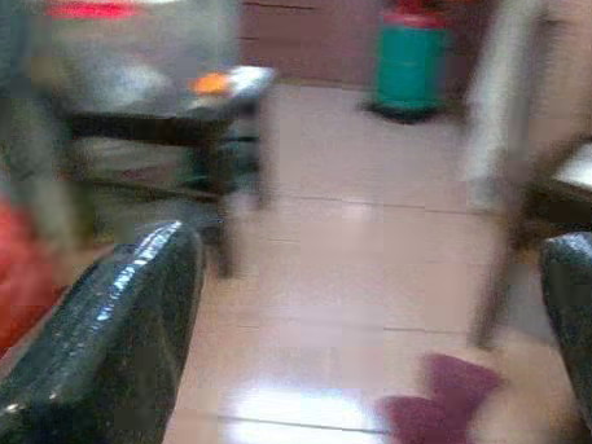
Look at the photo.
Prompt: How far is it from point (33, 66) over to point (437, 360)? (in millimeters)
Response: About 997 mm.

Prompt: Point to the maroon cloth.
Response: (441, 412)

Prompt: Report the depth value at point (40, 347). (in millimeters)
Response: About 65 mm.

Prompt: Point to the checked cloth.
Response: I don't see a checked cloth.

